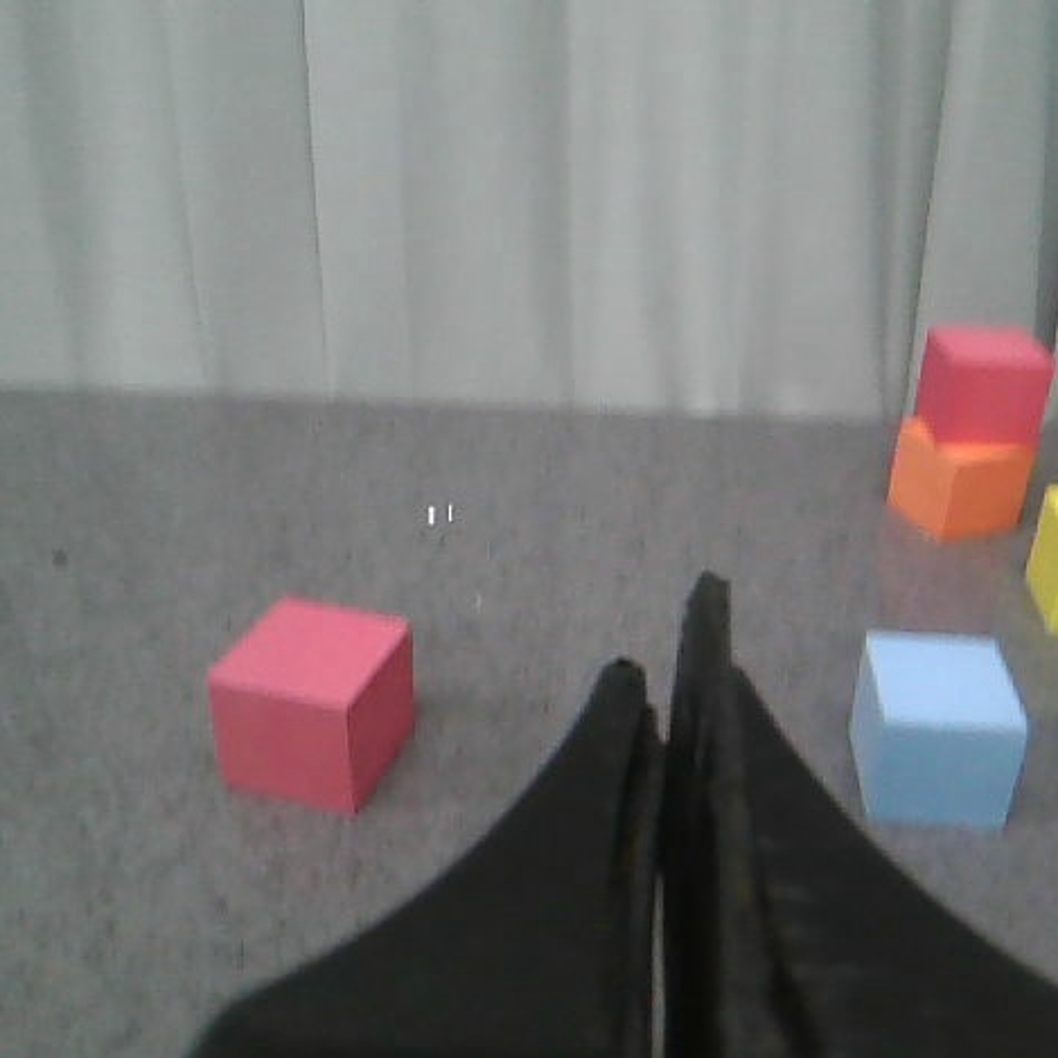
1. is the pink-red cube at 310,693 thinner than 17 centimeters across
Yes.
